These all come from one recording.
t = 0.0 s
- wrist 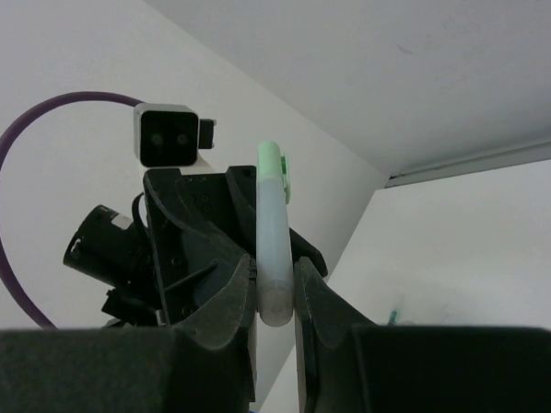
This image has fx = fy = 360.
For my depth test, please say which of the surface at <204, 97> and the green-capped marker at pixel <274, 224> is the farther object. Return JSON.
{"estimate": "surface at <204, 97>"}

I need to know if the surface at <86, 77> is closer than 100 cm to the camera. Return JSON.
{"estimate": true}

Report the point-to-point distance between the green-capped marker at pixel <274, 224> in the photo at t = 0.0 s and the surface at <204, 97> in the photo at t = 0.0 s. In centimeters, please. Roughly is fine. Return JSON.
{"estimate_cm": 73}

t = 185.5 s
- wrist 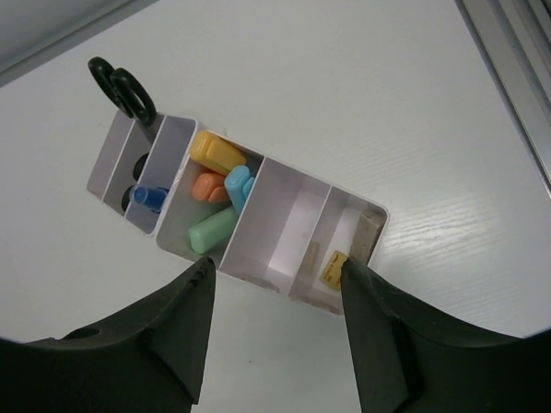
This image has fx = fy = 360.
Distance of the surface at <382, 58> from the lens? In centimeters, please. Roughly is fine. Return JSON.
{"estimate_cm": 37}

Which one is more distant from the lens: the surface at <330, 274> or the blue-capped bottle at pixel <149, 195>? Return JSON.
{"estimate": "surface at <330, 274>"}

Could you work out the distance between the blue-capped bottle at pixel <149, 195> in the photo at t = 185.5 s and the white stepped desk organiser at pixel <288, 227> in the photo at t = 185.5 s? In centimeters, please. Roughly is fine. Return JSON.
{"estimate_cm": 15}

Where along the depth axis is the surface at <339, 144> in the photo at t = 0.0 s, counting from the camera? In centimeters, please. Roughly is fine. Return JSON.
{"estimate_cm": 90}

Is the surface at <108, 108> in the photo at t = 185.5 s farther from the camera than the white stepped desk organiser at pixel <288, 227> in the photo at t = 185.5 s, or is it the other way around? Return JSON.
{"estimate": "surface at <108, 108> in the photo at t = 185.5 s"}

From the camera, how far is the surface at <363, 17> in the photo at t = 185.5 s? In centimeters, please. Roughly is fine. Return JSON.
{"estimate_cm": 38}

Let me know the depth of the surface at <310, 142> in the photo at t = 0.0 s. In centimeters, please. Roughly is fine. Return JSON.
{"estimate_cm": 88}

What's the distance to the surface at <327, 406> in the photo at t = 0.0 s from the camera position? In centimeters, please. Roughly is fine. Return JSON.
{"estimate_cm": 6}

